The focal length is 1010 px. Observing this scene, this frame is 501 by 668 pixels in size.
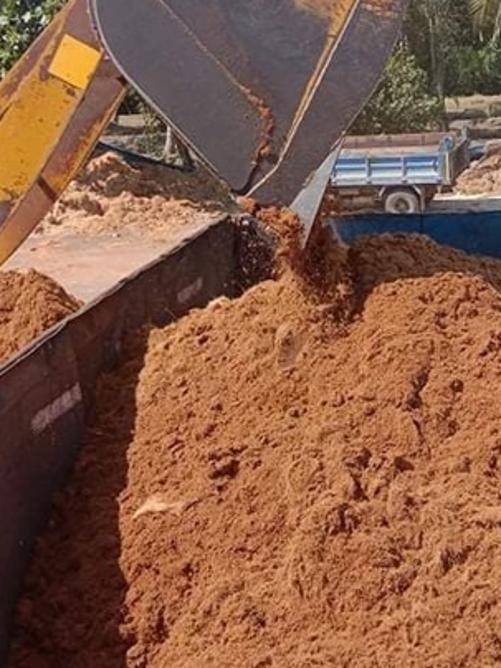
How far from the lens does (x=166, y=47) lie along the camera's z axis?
124 inches

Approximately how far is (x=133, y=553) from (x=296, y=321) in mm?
1065

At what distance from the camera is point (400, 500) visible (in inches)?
123

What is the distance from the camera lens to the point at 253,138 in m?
3.22

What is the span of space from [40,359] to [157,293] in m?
1.47

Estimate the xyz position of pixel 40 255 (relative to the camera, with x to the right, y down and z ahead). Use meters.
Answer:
(-2.64, -1.00, 12.97)

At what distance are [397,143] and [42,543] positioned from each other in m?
12.3

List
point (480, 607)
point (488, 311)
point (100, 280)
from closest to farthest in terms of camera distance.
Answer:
point (480, 607), point (488, 311), point (100, 280)

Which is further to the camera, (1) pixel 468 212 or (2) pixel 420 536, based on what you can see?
(1) pixel 468 212

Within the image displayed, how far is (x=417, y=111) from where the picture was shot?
19.5 m

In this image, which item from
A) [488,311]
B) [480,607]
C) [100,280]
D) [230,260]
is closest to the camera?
[480,607]

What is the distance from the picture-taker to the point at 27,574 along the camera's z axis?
10.9 feet

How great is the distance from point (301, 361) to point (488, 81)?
27.4 meters

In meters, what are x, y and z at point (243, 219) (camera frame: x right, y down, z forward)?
(-0.04, -0.74, 6.54)

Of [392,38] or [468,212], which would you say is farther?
[468,212]

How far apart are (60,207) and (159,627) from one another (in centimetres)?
1241

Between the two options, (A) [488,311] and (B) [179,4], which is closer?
(B) [179,4]

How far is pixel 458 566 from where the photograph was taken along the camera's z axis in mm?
2900

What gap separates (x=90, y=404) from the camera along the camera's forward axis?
4035 millimetres

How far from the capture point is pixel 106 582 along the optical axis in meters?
3.27

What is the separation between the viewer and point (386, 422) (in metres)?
3.40

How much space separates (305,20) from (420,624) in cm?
187

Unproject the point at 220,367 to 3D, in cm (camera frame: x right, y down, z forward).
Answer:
(-11, 13, 387)
